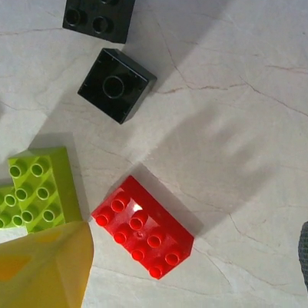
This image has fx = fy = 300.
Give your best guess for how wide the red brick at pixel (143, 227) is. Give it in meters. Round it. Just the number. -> 0.04
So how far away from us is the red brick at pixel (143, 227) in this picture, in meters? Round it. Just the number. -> 0.19
